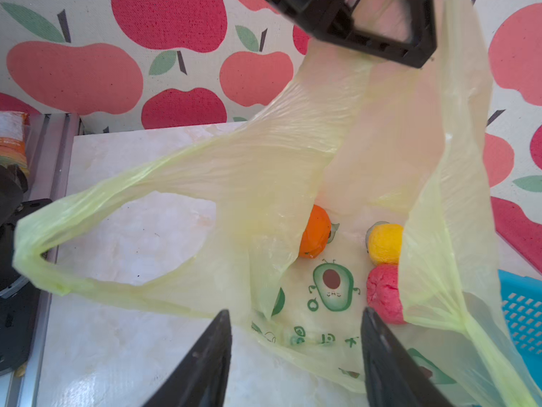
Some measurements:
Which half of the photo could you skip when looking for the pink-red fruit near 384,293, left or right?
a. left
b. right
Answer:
a.
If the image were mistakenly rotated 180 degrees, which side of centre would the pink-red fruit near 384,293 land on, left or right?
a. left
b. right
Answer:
a.
